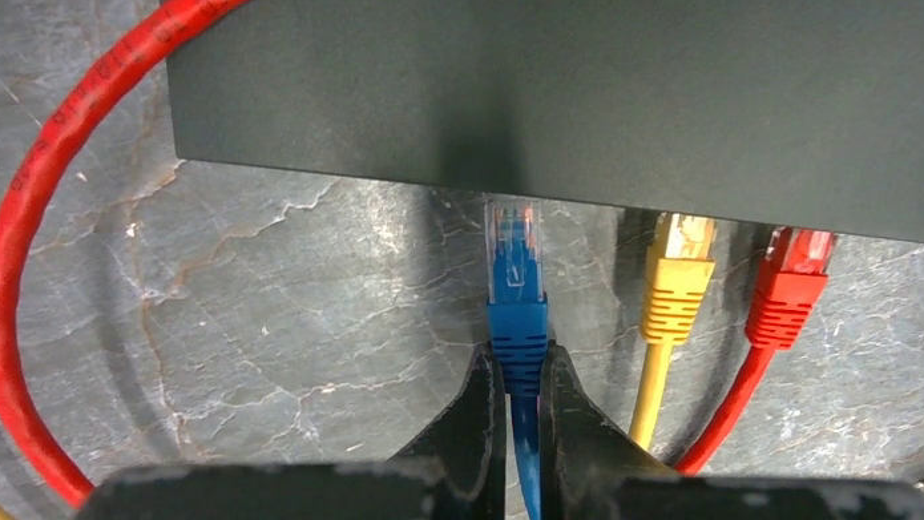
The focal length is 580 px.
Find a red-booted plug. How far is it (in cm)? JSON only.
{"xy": [797, 258], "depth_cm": 13.1}
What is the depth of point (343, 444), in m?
0.159
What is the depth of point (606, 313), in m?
0.149
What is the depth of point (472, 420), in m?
0.094
